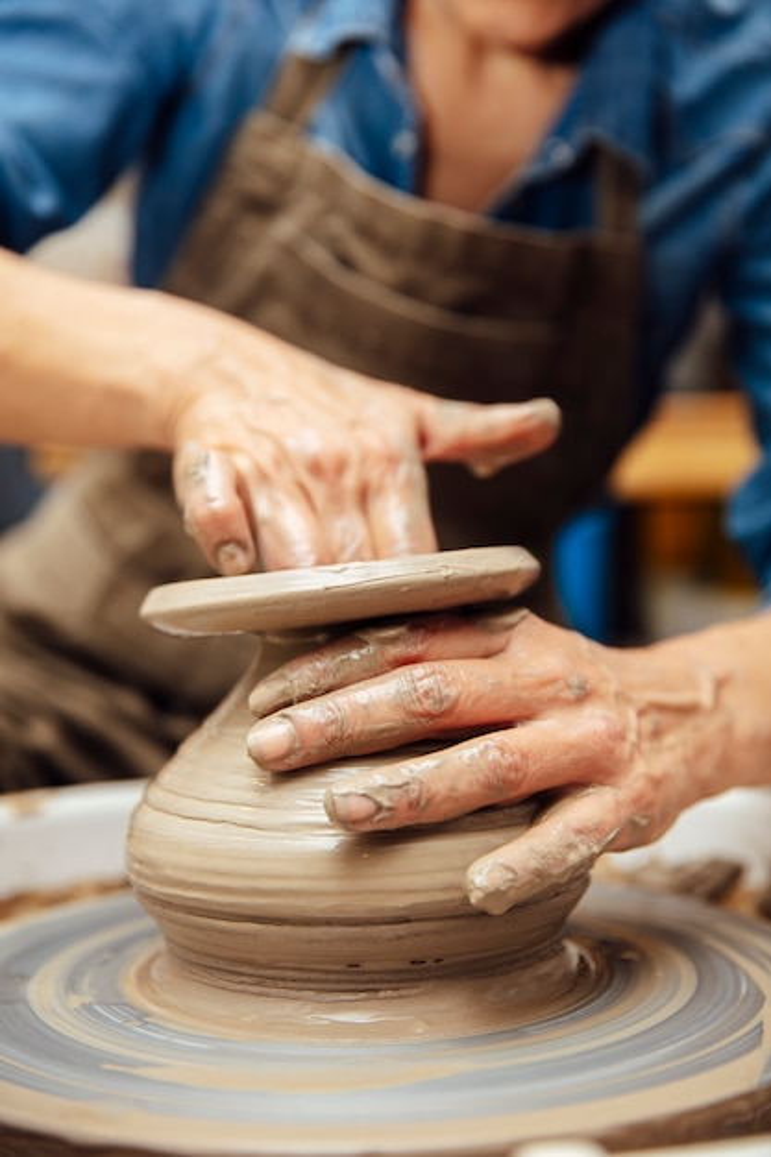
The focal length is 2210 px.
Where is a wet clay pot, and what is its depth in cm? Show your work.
Location: (280, 832)
Edges: (305, 573), (331, 991)
Apparent size = √((331 − 305)² + (991 − 573)²) = 419 px
Physical size ≈ 16.0 cm
Depth = focal length × physical size / apparent size = 2210 × 16.0 / 419 = 84.4 cm
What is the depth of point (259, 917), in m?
0.841
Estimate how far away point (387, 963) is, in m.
0.842
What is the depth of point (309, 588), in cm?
83.1
